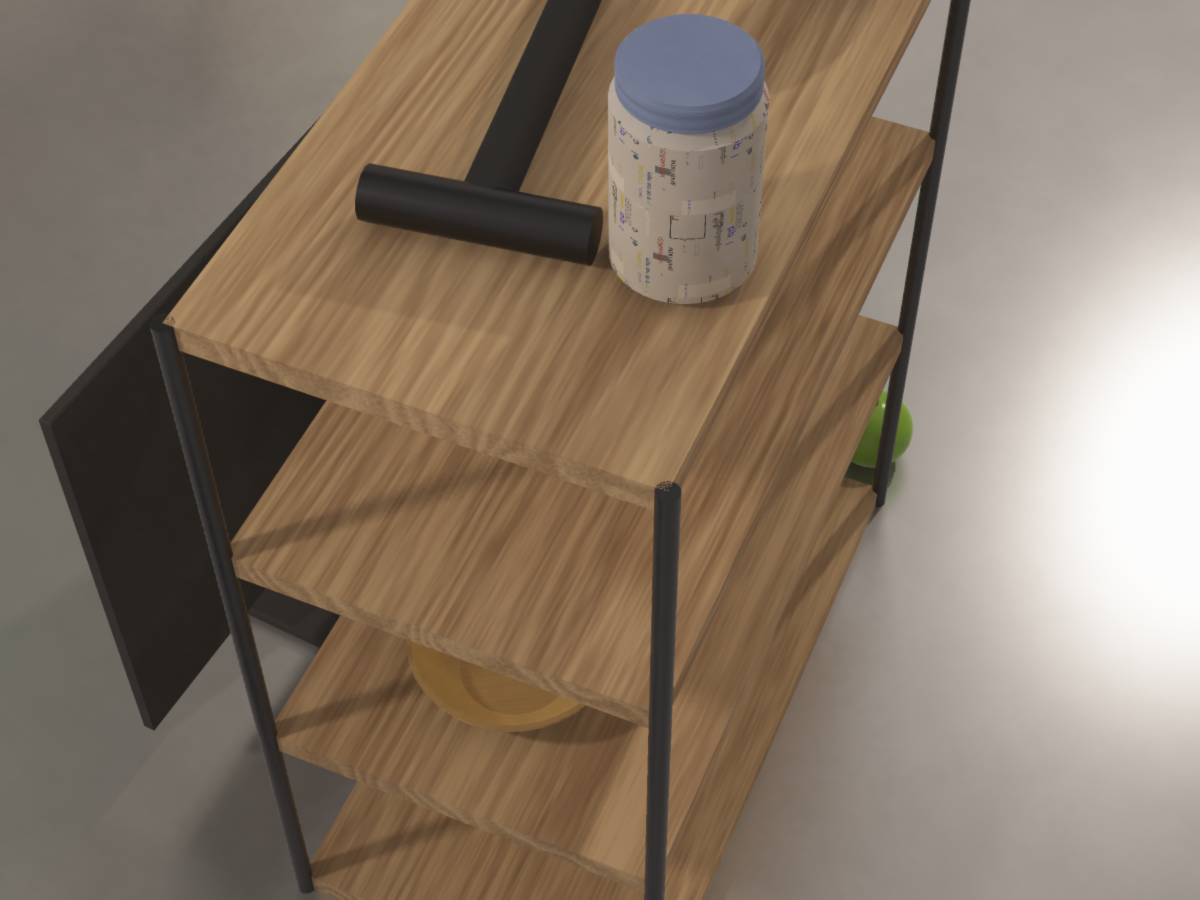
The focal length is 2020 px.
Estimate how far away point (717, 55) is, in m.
0.829
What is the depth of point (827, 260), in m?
1.162
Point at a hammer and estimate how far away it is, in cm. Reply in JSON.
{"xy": [501, 163], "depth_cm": 92.3}
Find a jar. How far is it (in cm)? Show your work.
Location: (686, 158)
Opposite edges: (688, 14), (688, 303)
Size in pixels = 303 - 14 = 289 px
Actual size ≈ 12.6 cm
Distance = focal length * actual size / size in pixels = 2020 * 12.6 / 289 = 88.1 cm
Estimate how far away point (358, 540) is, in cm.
103.7
